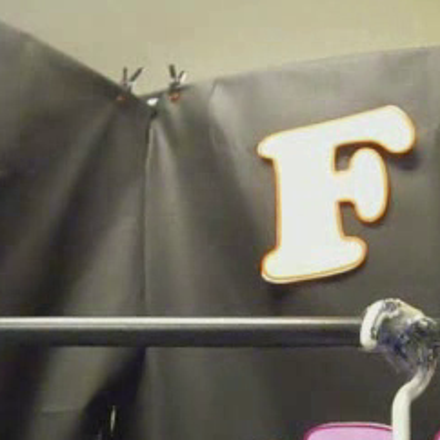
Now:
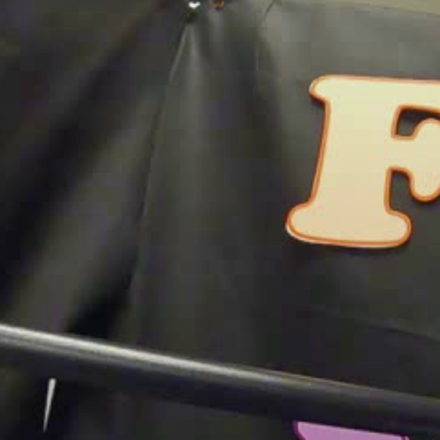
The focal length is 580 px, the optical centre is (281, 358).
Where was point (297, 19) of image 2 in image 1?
[237, 91]
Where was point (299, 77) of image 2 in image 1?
[247, 142]
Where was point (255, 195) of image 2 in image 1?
[233, 253]
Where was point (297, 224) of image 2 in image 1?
[270, 269]
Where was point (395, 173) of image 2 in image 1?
[341, 204]
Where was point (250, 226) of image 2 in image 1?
[234, 281]
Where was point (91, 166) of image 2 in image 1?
[92, 256]
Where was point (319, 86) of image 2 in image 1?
[263, 146]
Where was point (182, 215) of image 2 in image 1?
[178, 282]
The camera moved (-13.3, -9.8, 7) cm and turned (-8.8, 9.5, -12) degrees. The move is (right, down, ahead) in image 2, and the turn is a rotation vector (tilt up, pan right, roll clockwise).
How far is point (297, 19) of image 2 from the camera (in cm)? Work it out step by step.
Same point in image 1: (237, 91)
Lens distortion: too large to triangulate
Estimated depth ≈ 83.4 cm
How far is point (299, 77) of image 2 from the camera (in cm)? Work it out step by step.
Same point in image 1: (247, 142)
Lens distortion: too large to triangulate
Estimated depth ≈ 81.6 cm
